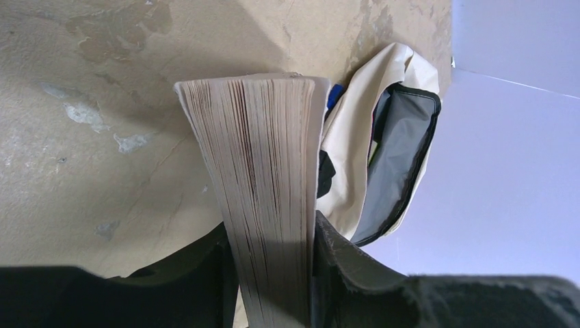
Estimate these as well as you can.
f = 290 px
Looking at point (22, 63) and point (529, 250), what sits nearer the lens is point (22, 63).
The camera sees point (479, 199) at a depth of 763 millimetres.
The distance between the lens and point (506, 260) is 710 millimetres.
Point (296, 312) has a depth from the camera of 113 millimetres.
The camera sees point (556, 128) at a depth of 721 millimetres.
